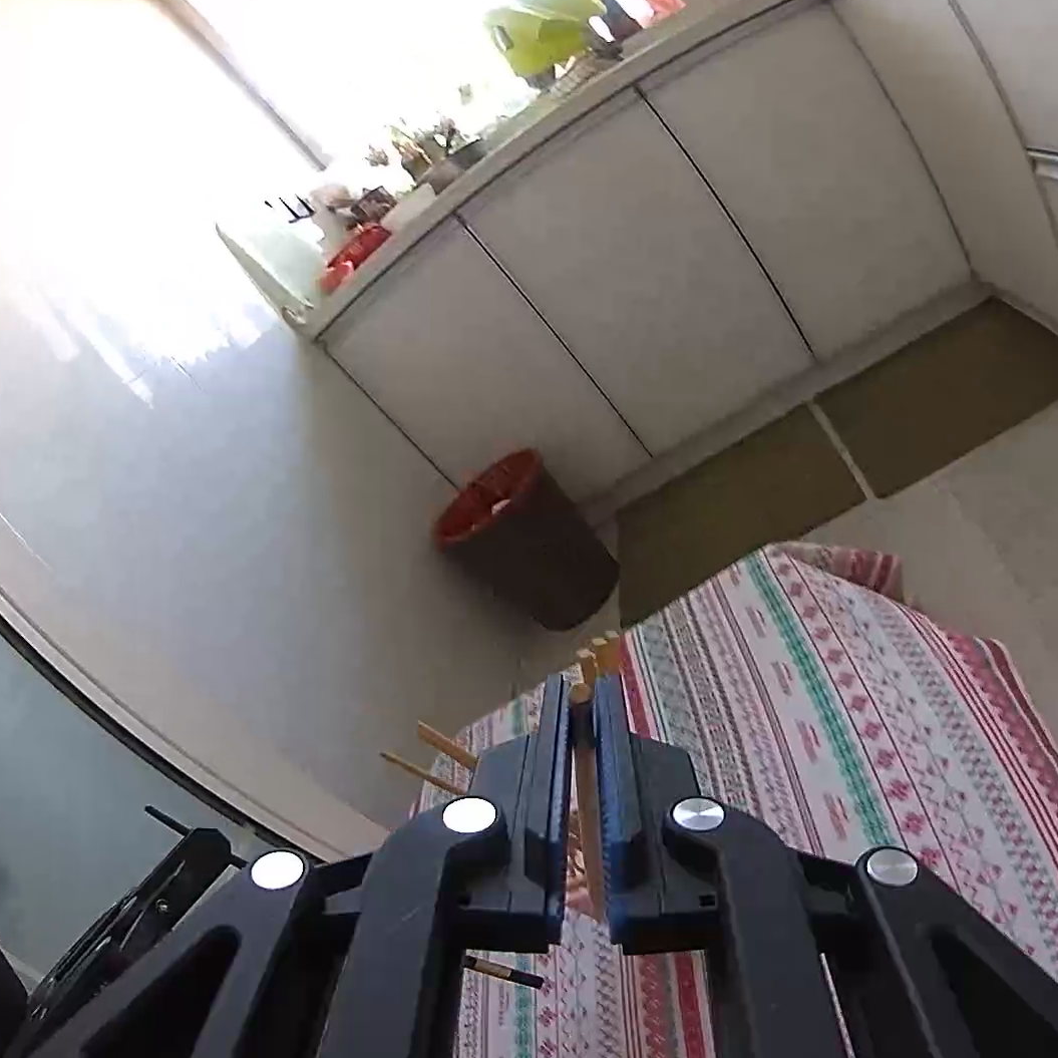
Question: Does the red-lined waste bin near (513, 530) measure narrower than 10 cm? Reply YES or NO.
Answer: NO

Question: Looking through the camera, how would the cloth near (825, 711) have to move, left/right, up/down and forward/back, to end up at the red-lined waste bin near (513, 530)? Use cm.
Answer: 31.5 cm left, 15.7 cm up, 64.0 cm forward

